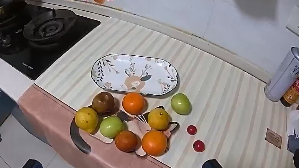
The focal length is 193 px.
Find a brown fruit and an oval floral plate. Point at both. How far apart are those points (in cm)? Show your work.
Brown fruit: pixel (103, 102), depth ~ 51.6 cm
Oval floral plate: pixel (134, 76), depth ~ 62.2 cm
Gap in the image plane ~ 12.4 cm
Depth gap = 62.2 - 51.6 = 10.6 cm
Total distance = sqrt(gap in the image plane**2 + depth gap**2) = sqrt(12.4**2 + 10.6**2) = 16.3 cm
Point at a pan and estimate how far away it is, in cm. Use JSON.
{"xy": [6, 5], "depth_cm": 75.4}
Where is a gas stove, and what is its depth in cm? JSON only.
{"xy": [38, 39], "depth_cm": 69.6}
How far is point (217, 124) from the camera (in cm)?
52.3
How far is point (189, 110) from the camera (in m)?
0.553
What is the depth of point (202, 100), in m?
0.571
